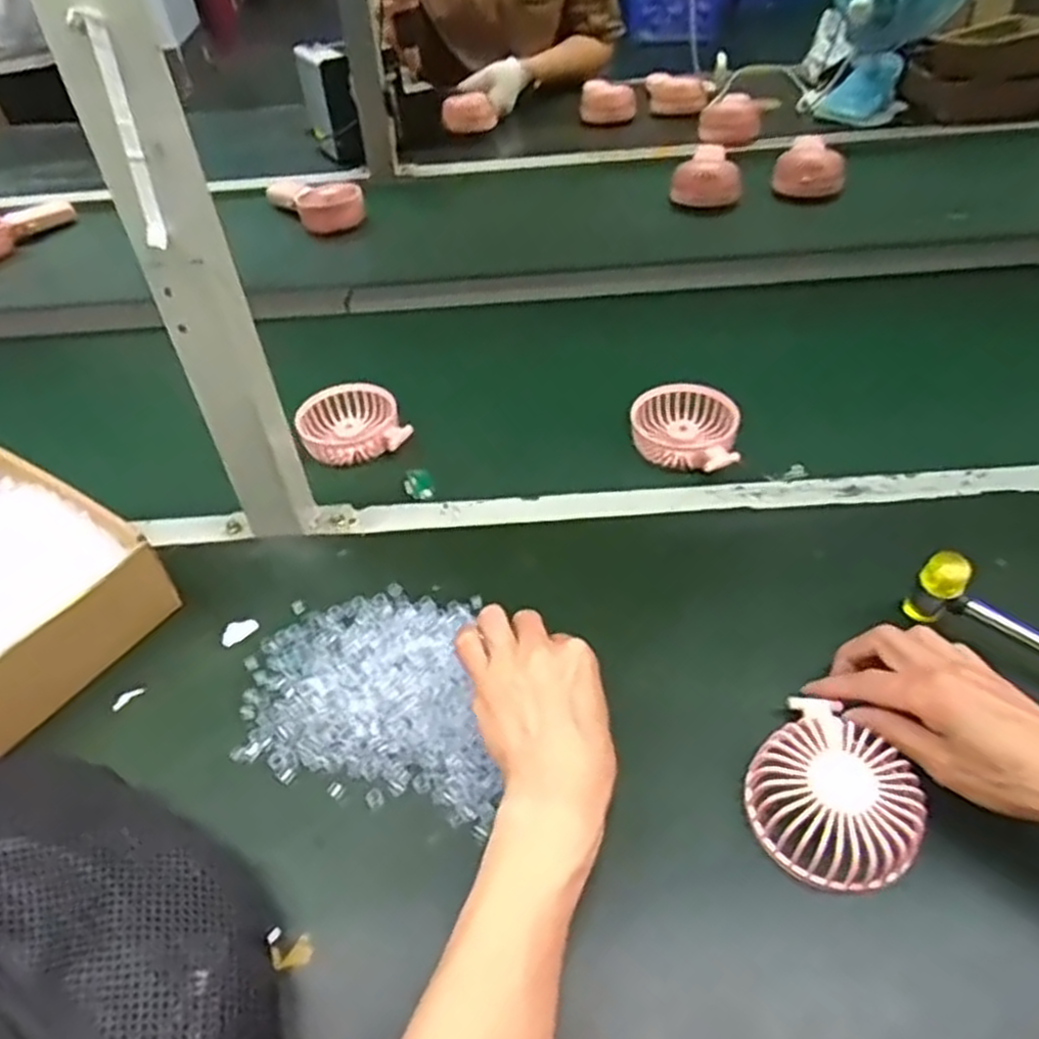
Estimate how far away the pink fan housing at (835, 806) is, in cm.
43.0
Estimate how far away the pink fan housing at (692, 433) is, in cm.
70.9
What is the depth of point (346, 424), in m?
0.717
